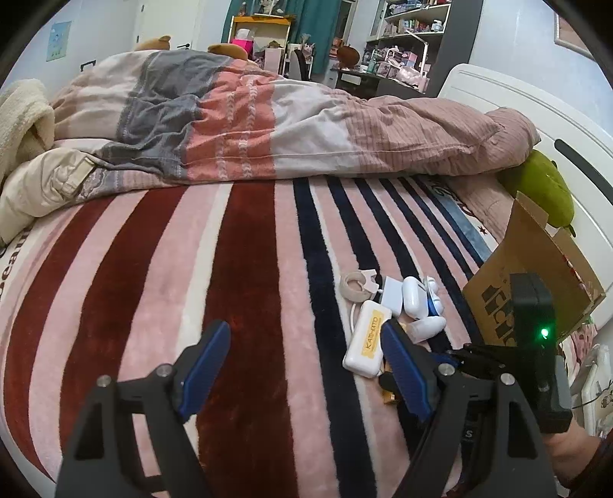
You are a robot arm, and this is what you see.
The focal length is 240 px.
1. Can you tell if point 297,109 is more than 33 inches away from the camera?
No.
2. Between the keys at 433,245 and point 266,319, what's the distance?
I'd need a view that shows the keys, and this one doesn't.
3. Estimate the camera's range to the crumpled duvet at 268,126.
Depth: 14.6 inches.
